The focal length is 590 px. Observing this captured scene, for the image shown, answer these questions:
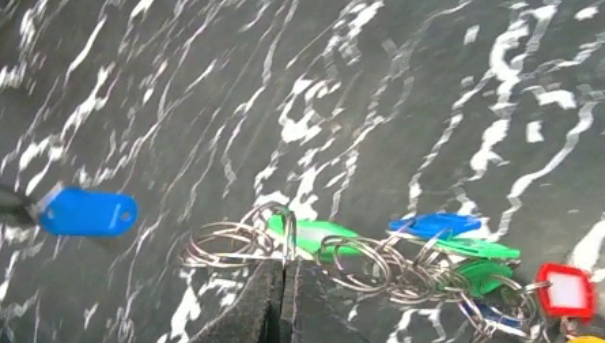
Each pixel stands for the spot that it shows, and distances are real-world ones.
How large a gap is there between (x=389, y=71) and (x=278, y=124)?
0.08m

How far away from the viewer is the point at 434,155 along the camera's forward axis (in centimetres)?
32.2

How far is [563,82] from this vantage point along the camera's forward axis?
0.983 ft

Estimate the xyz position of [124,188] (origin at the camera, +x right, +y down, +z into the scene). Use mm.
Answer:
(-128, 13, 428)

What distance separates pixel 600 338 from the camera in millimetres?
258

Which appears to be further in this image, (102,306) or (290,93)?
(102,306)

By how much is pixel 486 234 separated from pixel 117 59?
0.32 meters

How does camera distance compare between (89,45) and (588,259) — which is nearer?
(588,259)

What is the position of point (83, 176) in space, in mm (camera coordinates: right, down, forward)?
(-167, 4, 453)

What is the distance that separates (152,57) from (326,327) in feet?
1.29

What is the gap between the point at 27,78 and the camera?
52.4 centimetres

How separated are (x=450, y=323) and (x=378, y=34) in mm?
176

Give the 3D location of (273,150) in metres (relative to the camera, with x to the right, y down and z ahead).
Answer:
(-0.018, -0.013, 0.375)

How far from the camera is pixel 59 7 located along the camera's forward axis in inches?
20.82

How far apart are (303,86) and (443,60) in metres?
0.09

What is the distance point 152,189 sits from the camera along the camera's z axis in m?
0.41

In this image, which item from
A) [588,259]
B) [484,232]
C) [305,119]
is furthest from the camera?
[305,119]

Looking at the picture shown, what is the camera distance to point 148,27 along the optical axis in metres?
0.47

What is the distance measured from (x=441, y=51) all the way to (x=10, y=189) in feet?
0.76

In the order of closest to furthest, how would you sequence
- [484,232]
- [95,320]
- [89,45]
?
[484,232] → [95,320] → [89,45]

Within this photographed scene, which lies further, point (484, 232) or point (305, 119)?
point (305, 119)

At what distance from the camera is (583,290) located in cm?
25.8

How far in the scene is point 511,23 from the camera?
0.32 meters
